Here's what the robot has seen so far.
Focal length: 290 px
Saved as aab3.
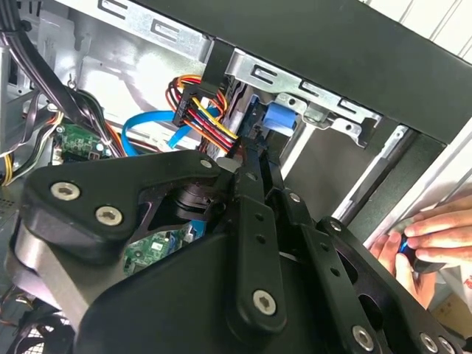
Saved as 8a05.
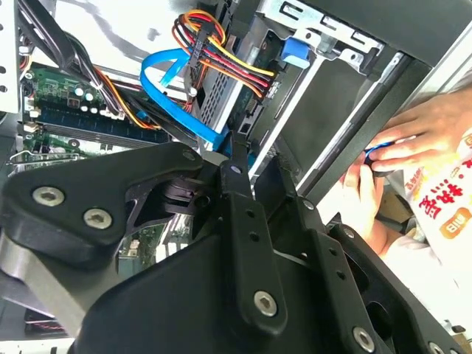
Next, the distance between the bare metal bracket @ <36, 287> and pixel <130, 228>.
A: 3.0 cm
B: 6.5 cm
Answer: A
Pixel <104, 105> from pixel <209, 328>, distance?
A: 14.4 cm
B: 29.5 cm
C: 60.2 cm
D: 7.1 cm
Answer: B
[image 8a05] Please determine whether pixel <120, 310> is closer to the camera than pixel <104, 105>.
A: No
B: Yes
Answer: B
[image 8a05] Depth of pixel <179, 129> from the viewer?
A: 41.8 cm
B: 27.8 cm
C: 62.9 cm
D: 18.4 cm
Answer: B
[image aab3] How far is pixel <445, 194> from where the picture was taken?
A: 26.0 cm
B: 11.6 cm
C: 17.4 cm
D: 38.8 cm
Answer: D
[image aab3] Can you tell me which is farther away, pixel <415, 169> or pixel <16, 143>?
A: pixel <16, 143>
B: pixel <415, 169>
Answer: A
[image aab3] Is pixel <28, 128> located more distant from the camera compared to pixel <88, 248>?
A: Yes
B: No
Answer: A
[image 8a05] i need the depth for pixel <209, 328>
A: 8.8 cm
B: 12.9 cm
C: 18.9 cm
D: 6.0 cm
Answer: D
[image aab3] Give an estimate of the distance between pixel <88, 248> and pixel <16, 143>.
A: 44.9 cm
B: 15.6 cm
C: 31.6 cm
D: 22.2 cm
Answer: D
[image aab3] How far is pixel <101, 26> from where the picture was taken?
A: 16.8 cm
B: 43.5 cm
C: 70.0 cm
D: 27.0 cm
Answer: D
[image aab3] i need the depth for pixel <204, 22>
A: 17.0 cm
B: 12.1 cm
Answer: B
